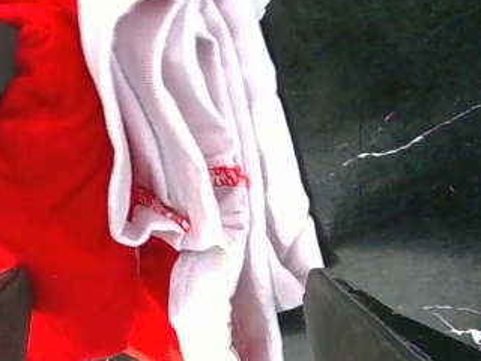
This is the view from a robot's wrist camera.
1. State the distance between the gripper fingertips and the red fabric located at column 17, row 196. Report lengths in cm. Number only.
4.2
